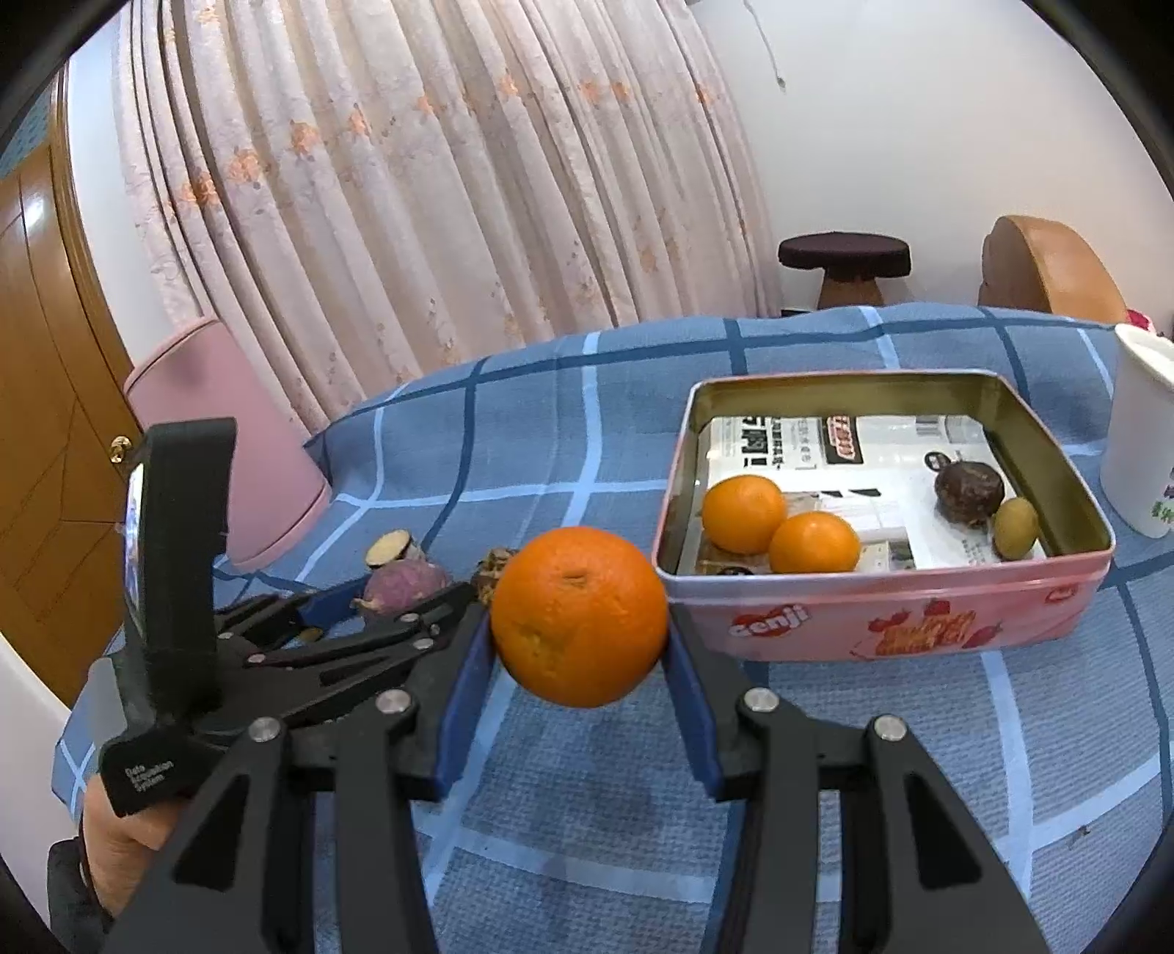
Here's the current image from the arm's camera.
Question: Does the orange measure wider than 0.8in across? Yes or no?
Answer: Yes

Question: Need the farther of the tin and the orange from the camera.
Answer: The tin

